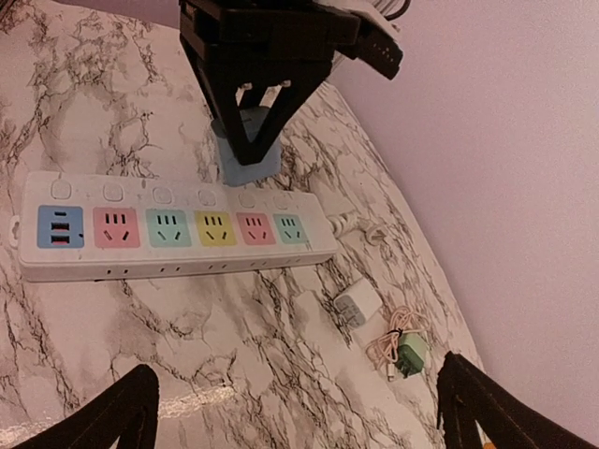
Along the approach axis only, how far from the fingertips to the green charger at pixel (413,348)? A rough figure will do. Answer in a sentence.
The remaining forward travel before the fingers are even with the green charger at pixel (413,348) is 18 cm.
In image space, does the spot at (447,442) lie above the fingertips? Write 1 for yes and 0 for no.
0.
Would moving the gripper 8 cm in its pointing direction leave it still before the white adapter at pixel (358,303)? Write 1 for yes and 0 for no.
1
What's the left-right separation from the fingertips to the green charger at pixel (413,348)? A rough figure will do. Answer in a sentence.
The TCP must translate sideways to align with the green charger at pixel (413,348), by 14 cm to the right.
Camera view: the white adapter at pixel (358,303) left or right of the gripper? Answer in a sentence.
To line up with the white adapter at pixel (358,303), the gripper must shift right.
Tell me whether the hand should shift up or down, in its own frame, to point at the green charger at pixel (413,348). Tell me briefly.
The gripper should go down.
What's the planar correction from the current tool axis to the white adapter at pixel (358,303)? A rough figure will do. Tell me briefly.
It's 7 cm to the right and 13 cm down.
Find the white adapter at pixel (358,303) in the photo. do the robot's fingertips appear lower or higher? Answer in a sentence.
In the photo, the robot's fingertips appear lower than the white adapter at pixel (358,303).
